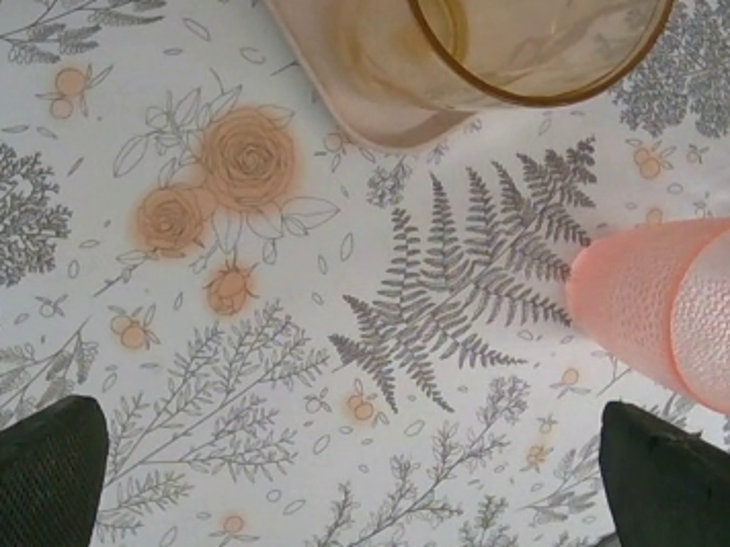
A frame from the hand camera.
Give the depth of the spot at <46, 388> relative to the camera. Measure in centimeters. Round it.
33
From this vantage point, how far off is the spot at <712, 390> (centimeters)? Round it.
31
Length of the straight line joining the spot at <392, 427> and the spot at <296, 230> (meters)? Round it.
0.10
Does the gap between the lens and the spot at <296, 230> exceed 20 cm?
yes
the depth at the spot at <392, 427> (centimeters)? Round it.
38
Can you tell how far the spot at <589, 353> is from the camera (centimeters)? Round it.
40
